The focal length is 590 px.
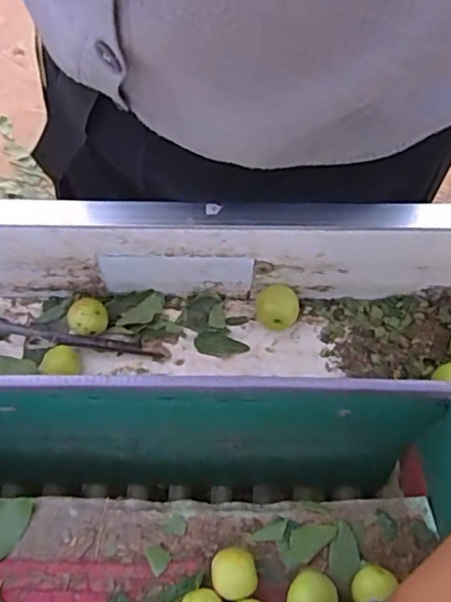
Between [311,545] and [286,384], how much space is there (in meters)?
0.13

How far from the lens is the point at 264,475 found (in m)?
0.52

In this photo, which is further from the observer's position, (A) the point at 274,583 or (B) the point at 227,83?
(A) the point at 274,583

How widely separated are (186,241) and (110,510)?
7.97 inches

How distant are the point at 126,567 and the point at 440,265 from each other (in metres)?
0.32

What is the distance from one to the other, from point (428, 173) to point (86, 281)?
0.886ft

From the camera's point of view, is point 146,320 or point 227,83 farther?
point 146,320

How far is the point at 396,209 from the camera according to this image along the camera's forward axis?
1.363 feet

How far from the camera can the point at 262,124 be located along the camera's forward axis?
0.888 feet

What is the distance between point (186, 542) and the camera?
408mm

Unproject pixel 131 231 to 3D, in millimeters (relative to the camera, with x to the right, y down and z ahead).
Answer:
(-66, -48, 417)

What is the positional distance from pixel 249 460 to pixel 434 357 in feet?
0.58

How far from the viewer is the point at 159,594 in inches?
15.11

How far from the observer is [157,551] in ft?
1.32

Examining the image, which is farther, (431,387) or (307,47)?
(431,387)

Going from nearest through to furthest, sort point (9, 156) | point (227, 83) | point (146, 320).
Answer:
point (227, 83) < point (146, 320) < point (9, 156)

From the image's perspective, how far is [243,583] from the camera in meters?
0.37

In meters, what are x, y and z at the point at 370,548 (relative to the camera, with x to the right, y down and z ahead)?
(0.103, 0.176, 0.406)

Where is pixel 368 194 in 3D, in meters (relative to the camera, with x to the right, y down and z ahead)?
(0.099, -0.072, 0.414)

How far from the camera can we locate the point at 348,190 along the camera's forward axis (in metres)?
0.41

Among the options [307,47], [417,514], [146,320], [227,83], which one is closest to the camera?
[307,47]

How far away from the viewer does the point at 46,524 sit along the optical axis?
41.2 cm

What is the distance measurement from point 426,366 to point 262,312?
13.8cm
